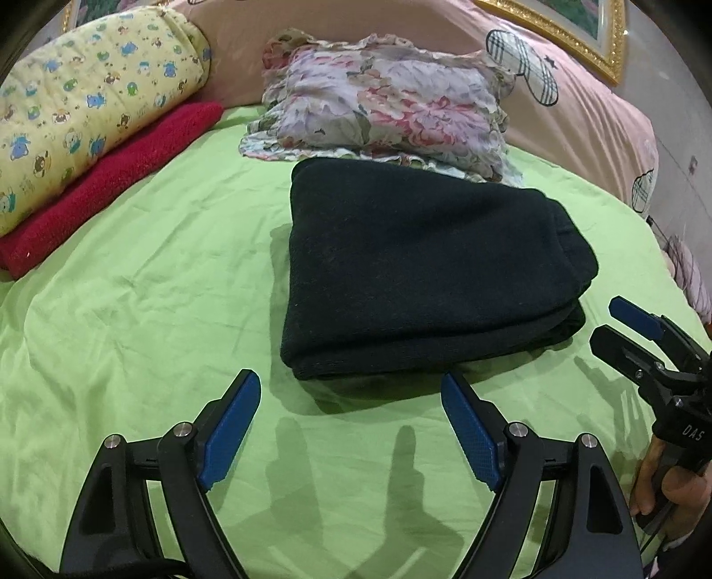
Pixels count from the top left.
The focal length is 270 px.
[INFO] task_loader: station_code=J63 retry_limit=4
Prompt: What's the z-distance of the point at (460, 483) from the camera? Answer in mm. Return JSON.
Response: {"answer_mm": 120}

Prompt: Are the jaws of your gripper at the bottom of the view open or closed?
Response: They are open

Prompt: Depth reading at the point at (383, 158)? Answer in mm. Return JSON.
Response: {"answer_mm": 374}

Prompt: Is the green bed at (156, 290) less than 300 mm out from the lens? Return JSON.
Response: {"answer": true}

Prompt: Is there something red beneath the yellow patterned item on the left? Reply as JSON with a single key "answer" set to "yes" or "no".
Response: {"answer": "yes"}

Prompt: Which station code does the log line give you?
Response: Station code J63

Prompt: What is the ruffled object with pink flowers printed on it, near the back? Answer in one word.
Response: Pillow

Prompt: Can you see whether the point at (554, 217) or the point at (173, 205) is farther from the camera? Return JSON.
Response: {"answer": "point at (173, 205)"}

